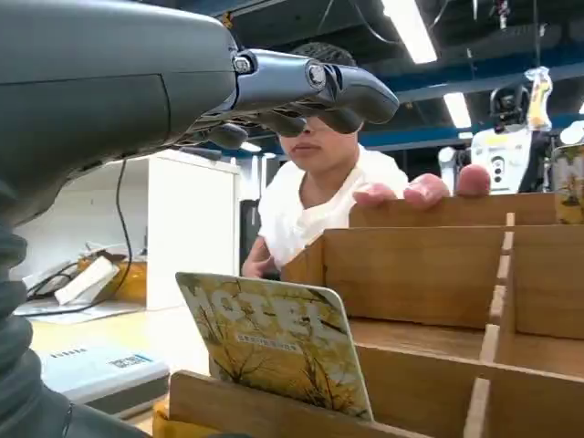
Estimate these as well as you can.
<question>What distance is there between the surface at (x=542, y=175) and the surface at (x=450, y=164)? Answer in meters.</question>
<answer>0.37 m</answer>
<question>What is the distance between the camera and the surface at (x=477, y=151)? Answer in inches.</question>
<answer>Close to 69 in.</answer>
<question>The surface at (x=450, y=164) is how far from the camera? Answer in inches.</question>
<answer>I'd say 73 in.</answer>
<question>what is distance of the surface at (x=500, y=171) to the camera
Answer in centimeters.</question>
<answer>Approximately 169 cm.</answer>
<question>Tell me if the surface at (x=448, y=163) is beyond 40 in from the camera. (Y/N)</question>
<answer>Y</answer>
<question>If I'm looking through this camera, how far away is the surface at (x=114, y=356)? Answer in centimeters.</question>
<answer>The surface at (x=114, y=356) sits about 26 cm away.</answer>
